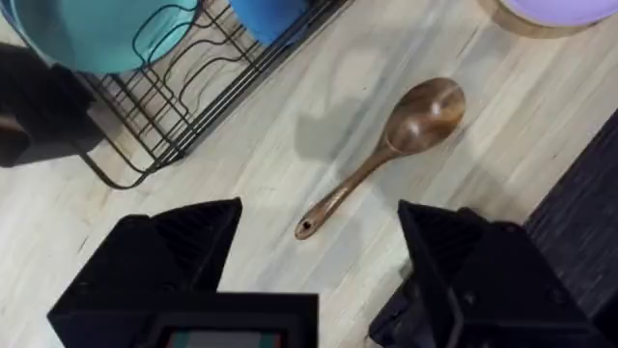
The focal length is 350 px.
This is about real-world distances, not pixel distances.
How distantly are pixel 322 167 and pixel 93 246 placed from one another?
0.349 m

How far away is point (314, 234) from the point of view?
1.486ft

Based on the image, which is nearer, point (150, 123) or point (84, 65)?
point (84, 65)

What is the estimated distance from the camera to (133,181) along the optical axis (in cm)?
47.9

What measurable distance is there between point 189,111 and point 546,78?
16.57 inches

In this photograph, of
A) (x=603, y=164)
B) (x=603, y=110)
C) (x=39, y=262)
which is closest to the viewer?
(x=603, y=110)

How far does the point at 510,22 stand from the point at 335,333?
430 mm

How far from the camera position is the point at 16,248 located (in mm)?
522

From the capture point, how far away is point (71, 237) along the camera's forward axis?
50.5 cm

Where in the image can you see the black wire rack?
(183, 106)

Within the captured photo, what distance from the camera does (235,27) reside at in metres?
0.427

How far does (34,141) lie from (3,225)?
0.272 metres

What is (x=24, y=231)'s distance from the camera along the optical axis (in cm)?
51.6

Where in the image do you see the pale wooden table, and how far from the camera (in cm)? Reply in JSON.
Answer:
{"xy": [289, 145], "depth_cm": 44.1}

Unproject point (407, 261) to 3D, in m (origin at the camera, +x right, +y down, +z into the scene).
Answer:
(0.118, 0.116, 0.441)

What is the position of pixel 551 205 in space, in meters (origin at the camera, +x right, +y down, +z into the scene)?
(0.847, 0.129, 1.252)

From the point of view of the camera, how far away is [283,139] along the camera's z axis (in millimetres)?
441

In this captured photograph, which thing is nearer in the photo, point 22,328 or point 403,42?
point 403,42

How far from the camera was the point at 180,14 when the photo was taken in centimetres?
41.5
